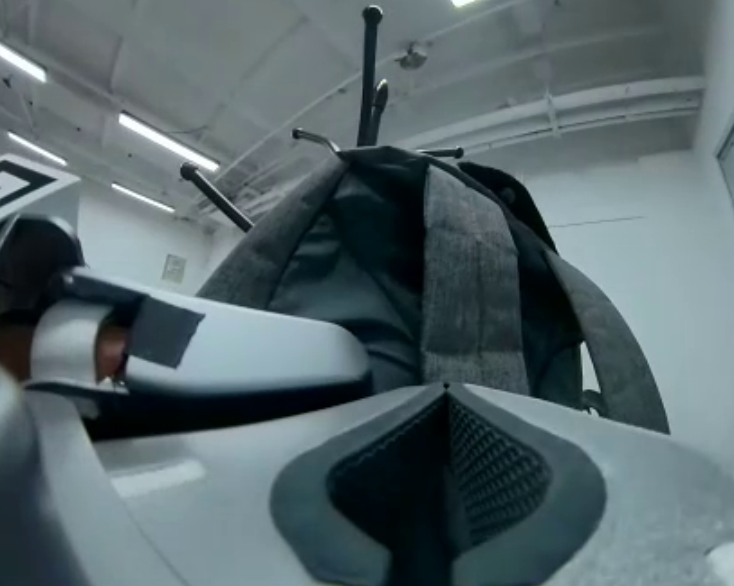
- the spot at pixel (473, 107) z-depth: 180 cm.
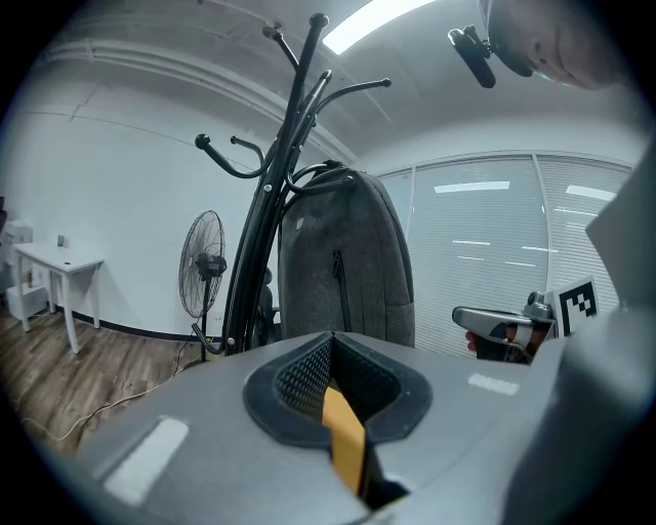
- the standing fan at pixel (204, 272) z-depth: 93 cm.
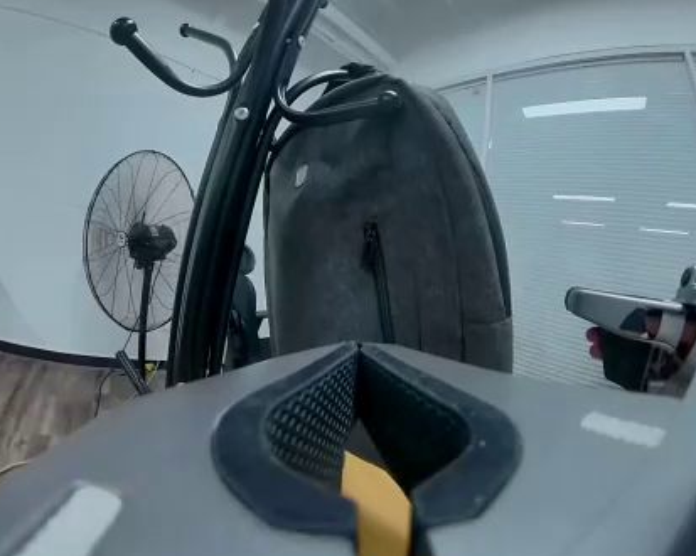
- the standing fan at pixel (145, 245) z-depth: 92 cm.
